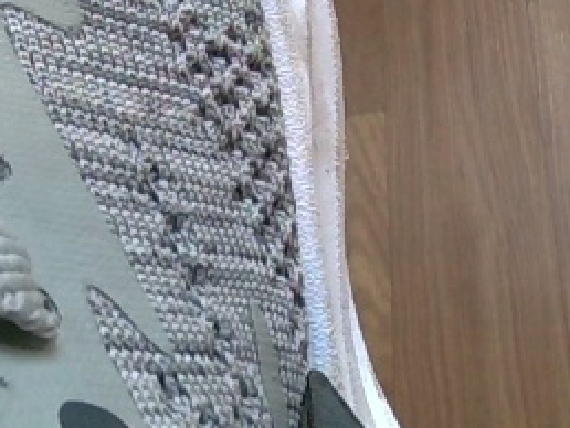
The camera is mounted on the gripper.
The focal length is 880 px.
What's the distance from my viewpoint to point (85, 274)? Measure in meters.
0.072 meters
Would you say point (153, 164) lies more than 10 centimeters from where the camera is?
no
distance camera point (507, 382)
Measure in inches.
21.8 inches
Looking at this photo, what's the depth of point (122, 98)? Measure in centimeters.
8.6 centimeters
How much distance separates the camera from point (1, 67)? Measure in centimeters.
7.8 centimeters
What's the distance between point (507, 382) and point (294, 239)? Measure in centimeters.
48.6 centimeters
